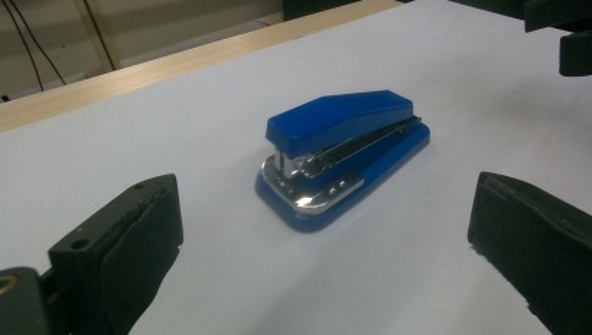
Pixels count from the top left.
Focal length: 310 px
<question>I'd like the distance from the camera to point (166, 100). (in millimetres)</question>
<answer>I'd estimate 280 millimetres.</answer>
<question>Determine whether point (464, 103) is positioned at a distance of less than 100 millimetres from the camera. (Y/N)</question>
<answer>N</answer>
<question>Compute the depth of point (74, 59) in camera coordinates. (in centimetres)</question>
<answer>Looks like 116.3 centimetres.</answer>
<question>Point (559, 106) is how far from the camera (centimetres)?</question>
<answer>Close to 27.9 centimetres.</answer>
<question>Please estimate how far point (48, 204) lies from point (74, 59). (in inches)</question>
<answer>About 49.5 inches, straight-line.</answer>
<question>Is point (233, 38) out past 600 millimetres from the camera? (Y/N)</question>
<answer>N</answer>
